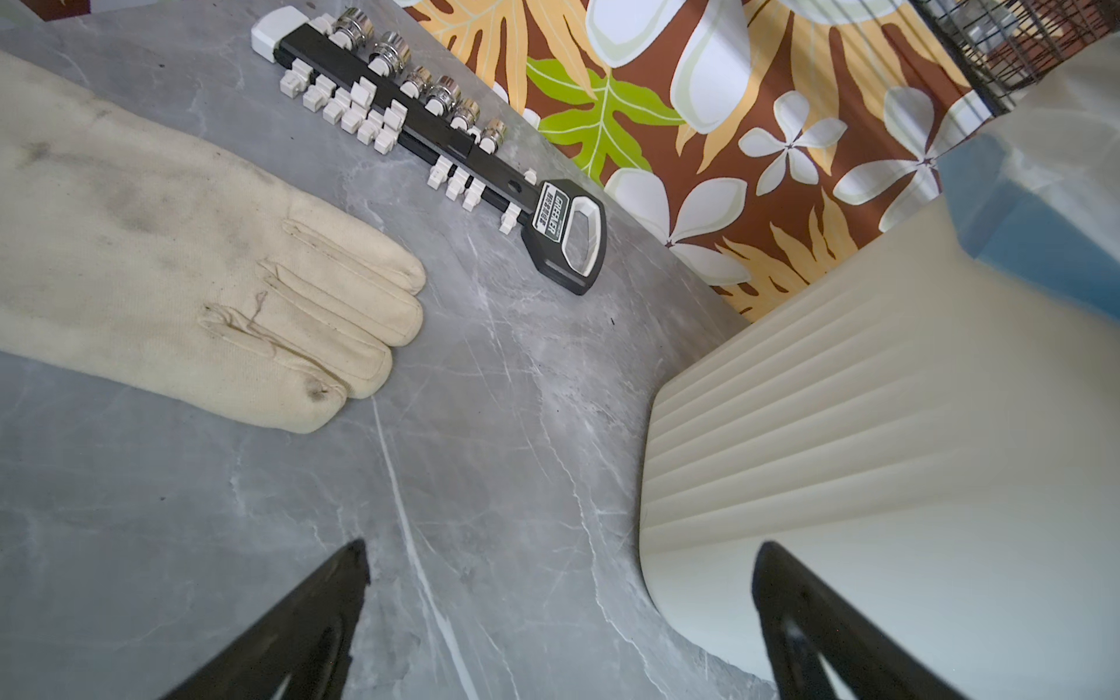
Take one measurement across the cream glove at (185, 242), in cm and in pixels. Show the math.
True size ≈ 13.1 cm
Endpoints: (124, 382), (226, 151)
Apparent size = √((226 - 124)² + (382 - 151)²) = 253 px
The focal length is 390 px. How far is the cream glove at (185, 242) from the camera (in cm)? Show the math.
Distance = focal length × true size / apparent size = 390 × 13.1 / 253 = 20.2 cm
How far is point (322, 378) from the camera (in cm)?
20.2
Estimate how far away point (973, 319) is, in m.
0.155
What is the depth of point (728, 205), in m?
0.485
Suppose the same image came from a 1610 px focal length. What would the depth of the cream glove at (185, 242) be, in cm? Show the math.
Distance = focal length × true size / apparent size = 1610 × 13.1 / 253 = 83.4 cm
